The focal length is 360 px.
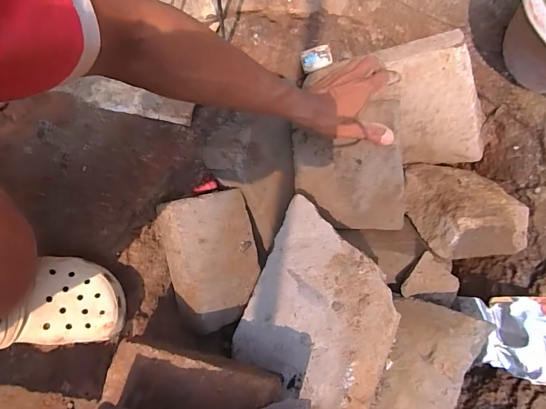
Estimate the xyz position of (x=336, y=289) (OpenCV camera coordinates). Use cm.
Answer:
(8.5, 11.4, 48.1)

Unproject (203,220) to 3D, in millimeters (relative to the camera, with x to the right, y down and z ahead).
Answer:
(-102, 23, 525)

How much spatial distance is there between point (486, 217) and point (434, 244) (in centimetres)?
7.7

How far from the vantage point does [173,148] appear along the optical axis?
22.24 inches

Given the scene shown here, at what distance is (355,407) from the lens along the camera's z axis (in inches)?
16.92

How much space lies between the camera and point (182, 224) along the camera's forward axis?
504mm

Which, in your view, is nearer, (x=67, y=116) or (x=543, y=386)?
(x=543, y=386)

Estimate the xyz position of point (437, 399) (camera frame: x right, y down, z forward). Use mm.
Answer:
(203, 241, 441)

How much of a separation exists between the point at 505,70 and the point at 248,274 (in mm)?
540

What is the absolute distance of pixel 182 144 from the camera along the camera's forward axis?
0.566 m

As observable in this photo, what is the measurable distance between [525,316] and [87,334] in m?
0.594

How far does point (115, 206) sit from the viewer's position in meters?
0.548

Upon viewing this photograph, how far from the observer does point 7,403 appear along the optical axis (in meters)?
0.461

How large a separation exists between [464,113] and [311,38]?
11.04 inches

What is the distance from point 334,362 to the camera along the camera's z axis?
455 mm

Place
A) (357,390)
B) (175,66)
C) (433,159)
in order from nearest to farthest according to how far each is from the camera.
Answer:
(175,66) → (357,390) → (433,159)

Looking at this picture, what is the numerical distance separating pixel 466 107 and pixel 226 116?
37.7 centimetres

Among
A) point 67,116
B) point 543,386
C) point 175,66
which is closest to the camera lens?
point 175,66

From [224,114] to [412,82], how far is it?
0.300m

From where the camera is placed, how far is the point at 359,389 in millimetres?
435

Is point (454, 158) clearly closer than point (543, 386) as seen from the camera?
No

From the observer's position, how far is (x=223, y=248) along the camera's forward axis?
54.2cm

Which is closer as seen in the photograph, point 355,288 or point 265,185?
point 355,288
